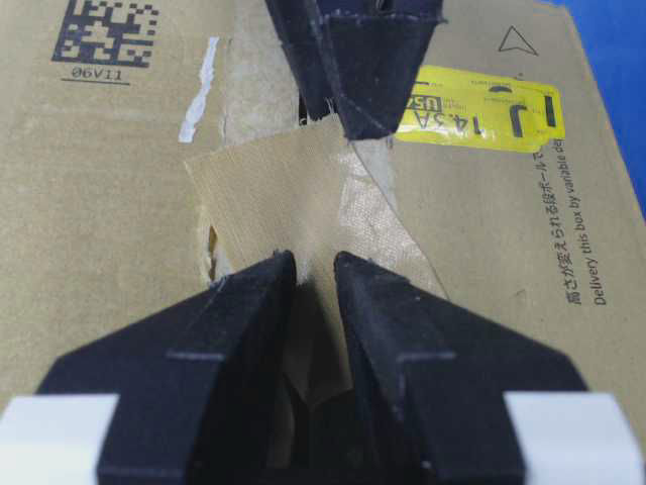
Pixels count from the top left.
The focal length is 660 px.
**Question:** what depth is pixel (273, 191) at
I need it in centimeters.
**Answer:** 18.1

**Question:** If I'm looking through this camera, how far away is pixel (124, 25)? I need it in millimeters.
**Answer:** 215

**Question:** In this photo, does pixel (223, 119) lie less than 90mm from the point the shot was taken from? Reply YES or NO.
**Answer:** NO

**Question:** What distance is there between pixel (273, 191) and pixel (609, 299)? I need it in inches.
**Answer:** 3.8

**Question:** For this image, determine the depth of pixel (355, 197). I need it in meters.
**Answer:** 0.182

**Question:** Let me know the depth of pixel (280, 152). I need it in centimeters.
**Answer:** 18.8

